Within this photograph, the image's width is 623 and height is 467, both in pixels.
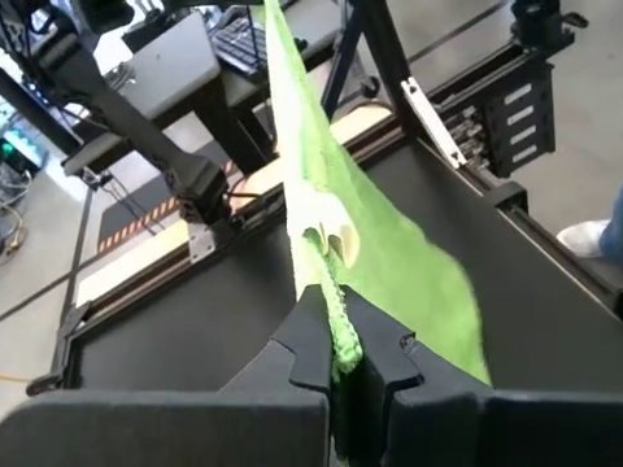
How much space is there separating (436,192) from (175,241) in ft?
1.617

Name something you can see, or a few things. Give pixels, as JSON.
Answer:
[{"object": "small white tag", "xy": [330, 243]}]

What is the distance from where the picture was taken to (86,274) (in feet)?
8.633

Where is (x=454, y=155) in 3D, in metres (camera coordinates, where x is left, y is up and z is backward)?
(-0.211, 0.116, -0.631)

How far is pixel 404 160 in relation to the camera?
0.687 m

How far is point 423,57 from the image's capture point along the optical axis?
251.3 cm

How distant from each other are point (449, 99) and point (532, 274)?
35.8 cm

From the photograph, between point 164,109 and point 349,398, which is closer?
point 349,398

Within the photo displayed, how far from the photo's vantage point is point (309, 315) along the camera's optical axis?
0.278 feet

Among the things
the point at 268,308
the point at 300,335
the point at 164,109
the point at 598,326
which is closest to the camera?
the point at 300,335

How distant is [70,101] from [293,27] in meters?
0.669

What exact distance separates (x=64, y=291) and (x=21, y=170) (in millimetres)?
2523

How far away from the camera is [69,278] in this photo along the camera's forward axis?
2678 mm

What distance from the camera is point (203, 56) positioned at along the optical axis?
102.2cm

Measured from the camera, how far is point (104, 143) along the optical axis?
96.1cm

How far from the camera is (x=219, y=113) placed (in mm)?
994

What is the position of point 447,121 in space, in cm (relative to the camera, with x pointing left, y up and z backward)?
(-22.3, 18.6, -70.7)
